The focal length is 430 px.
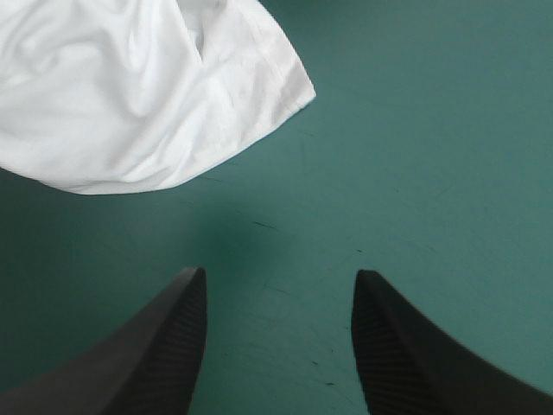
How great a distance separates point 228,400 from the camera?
12.21 inches

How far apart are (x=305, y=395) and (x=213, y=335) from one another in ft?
0.267

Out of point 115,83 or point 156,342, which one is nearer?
point 156,342

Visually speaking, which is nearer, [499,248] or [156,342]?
[156,342]

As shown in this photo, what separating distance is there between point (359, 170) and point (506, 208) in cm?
12.5

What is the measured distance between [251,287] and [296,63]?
0.568 ft

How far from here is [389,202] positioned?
333 mm

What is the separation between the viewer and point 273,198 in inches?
12.63

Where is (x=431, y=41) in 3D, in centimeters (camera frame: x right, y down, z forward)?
(12.5, -11.8, 34.6)

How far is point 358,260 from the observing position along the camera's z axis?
1.076ft

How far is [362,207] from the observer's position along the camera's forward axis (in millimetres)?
330

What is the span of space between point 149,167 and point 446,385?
271 millimetres

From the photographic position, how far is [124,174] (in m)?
0.301

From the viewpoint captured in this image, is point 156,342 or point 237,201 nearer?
point 156,342

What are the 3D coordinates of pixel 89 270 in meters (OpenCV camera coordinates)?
(-0.130, 0.058, 0.301)

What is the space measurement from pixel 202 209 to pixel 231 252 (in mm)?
38

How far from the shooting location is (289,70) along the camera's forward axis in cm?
32.8

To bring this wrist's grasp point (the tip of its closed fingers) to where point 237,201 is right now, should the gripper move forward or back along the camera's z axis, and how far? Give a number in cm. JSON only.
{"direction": "forward", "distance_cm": 19.5}

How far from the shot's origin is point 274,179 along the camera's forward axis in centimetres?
32.1

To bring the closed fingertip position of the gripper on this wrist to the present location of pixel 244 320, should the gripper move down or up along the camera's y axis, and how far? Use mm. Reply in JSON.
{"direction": "down", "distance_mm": 65}

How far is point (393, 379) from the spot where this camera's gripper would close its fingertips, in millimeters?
42

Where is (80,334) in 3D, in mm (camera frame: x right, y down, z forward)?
(-135, 102, 299)

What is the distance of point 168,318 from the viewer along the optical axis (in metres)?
0.089

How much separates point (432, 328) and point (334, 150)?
24.7cm

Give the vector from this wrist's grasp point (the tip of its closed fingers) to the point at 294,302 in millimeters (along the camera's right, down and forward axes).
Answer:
(13, 54, 197)
